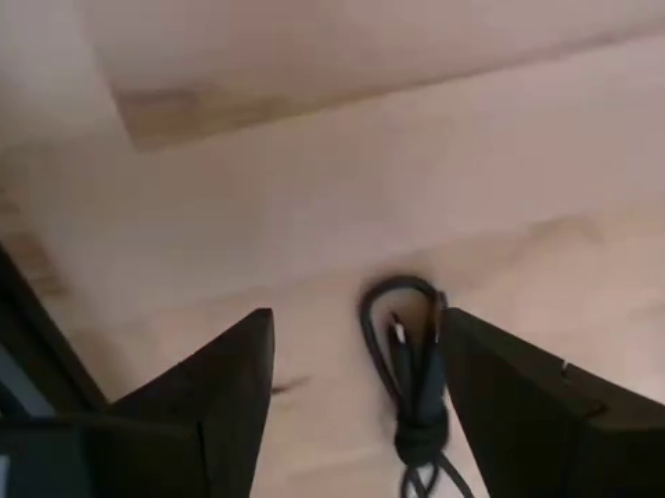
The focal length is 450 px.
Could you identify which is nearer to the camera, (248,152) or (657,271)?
(248,152)

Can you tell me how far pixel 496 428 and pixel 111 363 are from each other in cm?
12.2

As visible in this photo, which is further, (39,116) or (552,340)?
(552,340)

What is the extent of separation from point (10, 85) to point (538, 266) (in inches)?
6.16

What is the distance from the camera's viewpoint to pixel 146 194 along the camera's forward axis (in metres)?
0.115

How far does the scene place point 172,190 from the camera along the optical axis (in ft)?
0.380

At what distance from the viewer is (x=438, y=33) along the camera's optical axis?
0.343 feet

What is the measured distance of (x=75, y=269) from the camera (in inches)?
4.87

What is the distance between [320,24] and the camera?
0.326 ft

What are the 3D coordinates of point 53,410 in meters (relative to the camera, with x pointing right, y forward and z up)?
(-0.086, 0.134, -0.050)

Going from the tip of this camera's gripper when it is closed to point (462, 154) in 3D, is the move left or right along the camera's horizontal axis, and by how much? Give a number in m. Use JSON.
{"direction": "right", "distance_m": 0.028}

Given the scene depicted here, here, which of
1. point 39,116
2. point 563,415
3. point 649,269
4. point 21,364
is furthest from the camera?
point 649,269

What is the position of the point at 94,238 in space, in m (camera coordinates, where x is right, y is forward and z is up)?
(-0.065, 0.120, 0.003)

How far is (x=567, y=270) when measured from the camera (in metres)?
0.155

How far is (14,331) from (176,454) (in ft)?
0.324

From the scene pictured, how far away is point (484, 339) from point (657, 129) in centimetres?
9.2

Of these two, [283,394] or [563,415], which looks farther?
[283,394]

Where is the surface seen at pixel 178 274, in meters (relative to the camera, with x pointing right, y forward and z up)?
(-0.046, 0.131, -0.008)

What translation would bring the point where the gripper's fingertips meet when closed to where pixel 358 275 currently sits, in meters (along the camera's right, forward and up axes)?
(0.001, 0.033, 0.012)

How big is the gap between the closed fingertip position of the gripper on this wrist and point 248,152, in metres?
0.053

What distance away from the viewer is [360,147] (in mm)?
118

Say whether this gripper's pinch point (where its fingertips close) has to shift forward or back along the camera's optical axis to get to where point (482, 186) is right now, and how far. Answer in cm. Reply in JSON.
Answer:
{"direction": "forward", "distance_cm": 2.1}

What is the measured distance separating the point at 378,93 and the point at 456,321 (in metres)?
0.058

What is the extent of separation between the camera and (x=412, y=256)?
5.57 inches

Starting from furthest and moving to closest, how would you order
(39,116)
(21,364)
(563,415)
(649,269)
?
(649,269)
(21,364)
(39,116)
(563,415)

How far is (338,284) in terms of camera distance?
0.143 meters
